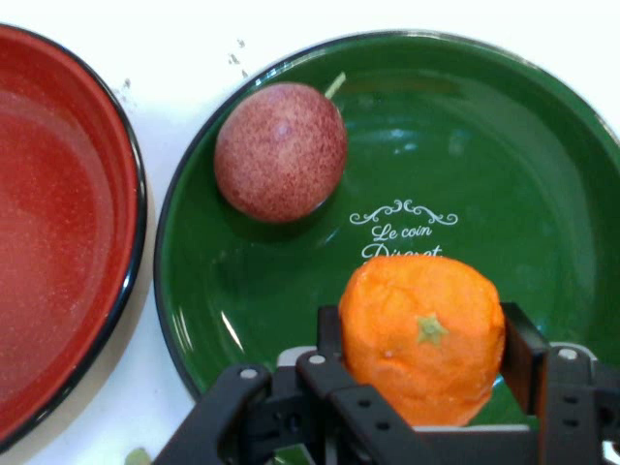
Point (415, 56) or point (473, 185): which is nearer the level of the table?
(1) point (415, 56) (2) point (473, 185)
2
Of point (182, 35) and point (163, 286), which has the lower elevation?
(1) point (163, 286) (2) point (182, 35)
2
